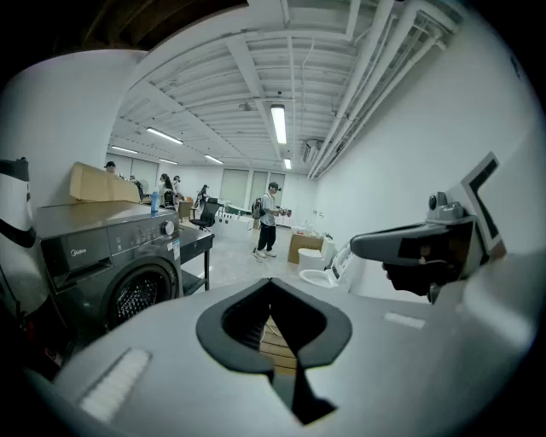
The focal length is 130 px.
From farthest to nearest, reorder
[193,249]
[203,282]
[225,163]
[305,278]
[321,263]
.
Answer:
[225,163], [321,263], [305,278], [203,282], [193,249]

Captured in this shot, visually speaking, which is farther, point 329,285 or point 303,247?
point 303,247

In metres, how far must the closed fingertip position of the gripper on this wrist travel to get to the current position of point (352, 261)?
1.54

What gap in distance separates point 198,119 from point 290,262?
147.59 inches

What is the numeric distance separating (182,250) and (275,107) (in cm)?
196.0

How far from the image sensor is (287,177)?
4438mm

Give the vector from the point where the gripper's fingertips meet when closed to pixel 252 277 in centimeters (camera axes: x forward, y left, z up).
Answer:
(185.5, 29.5, -94.2)

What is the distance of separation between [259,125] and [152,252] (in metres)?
3.00

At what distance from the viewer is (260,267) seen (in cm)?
231.2

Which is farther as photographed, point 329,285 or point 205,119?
point 205,119

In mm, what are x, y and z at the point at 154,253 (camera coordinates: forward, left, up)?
(419, 477, -155)

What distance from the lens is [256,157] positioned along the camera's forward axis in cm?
433.9

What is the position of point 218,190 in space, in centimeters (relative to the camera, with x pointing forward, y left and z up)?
(447.1, 185.9, 95.0)

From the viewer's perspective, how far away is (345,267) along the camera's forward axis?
4.263ft

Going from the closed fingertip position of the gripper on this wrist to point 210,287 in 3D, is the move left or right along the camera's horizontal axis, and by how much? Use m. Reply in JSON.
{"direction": "left", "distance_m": 0.817}

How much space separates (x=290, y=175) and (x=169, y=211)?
4.32 m

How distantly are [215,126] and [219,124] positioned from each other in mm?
201

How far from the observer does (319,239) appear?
249.6cm

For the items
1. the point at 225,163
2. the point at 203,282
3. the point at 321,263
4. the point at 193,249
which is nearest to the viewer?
the point at 193,249

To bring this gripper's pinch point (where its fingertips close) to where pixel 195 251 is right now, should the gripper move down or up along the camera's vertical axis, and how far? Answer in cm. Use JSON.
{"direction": "down", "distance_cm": 23.4}

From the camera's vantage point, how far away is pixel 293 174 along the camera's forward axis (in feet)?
14.50

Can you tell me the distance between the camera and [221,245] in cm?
295.5

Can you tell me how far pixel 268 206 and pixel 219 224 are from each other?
174.0 cm

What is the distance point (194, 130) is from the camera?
2.72 metres

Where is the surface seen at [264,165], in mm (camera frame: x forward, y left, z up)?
(4381, 173, 1835)

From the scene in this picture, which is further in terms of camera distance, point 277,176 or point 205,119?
point 277,176

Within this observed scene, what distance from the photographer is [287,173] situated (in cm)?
442.4
